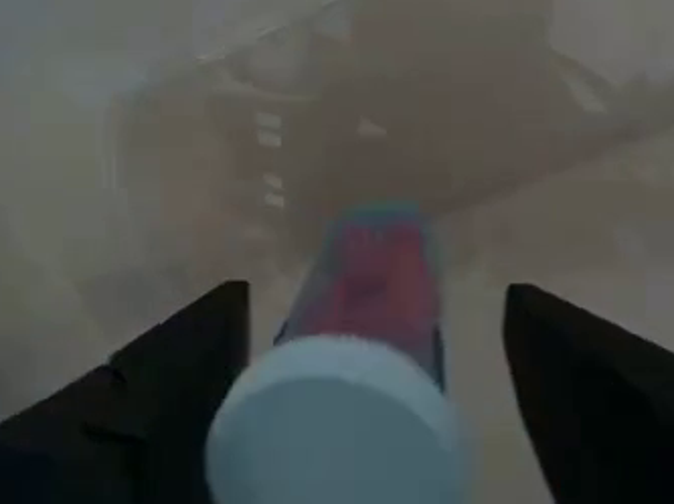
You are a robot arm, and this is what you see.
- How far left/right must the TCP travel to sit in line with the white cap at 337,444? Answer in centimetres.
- 0.9 cm left
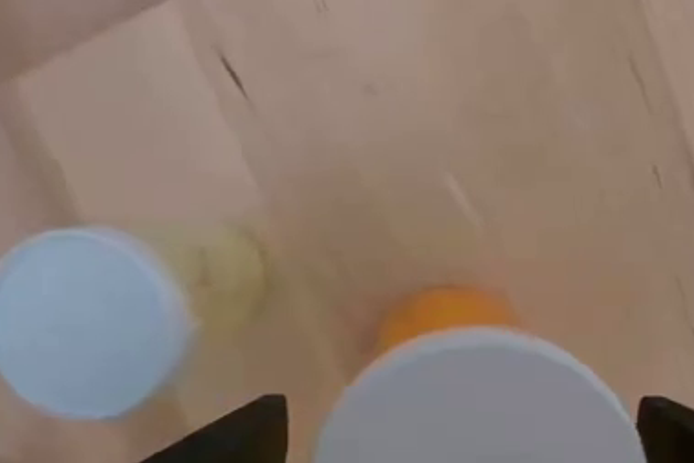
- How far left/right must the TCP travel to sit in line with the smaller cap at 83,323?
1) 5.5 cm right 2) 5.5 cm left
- 2
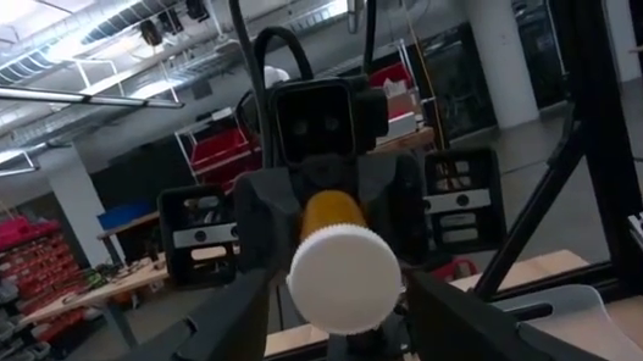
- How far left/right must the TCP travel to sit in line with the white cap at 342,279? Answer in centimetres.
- 0.3 cm left
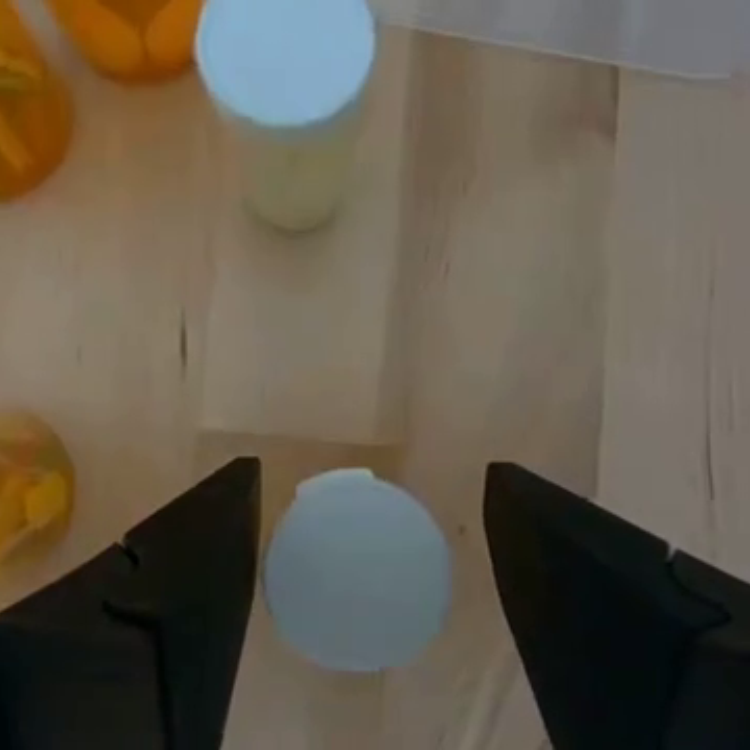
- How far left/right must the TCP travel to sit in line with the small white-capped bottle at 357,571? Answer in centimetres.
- 0.6 cm left
